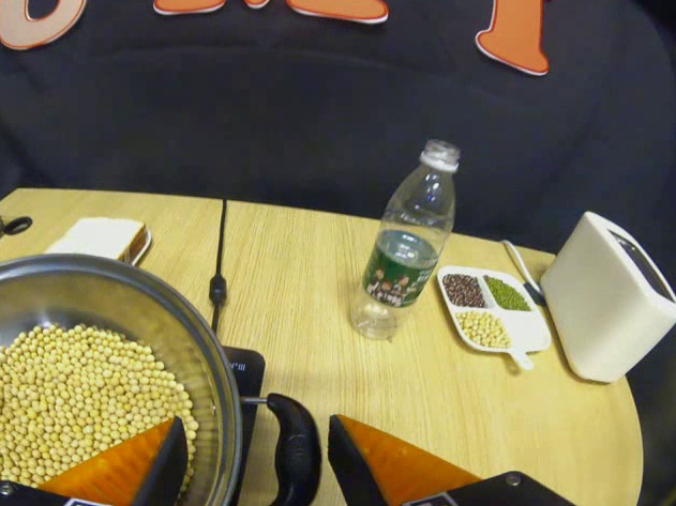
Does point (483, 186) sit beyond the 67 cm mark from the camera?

No

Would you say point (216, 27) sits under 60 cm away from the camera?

Yes

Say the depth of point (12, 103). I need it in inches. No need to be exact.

Measured from the camera, point (12, 103) is 13 in away.

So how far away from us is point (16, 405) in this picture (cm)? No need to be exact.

Along the camera's viewing axis, point (16, 405) is 13 cm out.

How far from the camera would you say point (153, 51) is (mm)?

Point (153, 51) sits 356 mm from the camera.

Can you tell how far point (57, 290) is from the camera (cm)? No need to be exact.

Looking through the camera, point (57, 290) is about 18 cm away.

